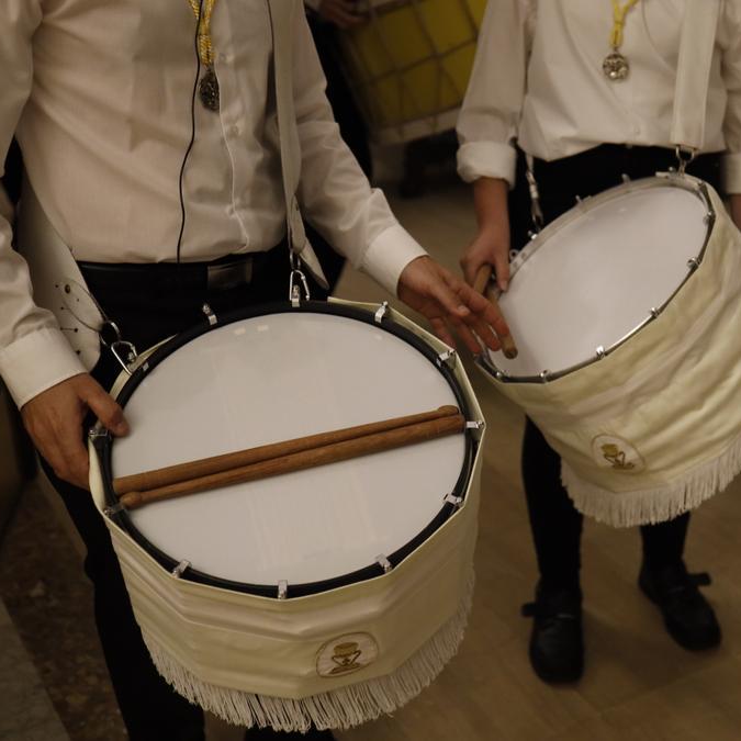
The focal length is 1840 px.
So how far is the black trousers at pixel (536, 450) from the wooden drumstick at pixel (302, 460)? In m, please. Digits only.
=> 0.84
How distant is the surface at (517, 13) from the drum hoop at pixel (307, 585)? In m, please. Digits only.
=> 1.02
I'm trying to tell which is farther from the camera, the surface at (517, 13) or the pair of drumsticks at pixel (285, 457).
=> surface at (517, 13)
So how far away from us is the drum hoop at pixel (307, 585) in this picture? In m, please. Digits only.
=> 1.85
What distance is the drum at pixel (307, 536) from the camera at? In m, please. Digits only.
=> 1.90
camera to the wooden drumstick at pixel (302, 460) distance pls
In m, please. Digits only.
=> 1.94
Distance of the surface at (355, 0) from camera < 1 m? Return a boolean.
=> False
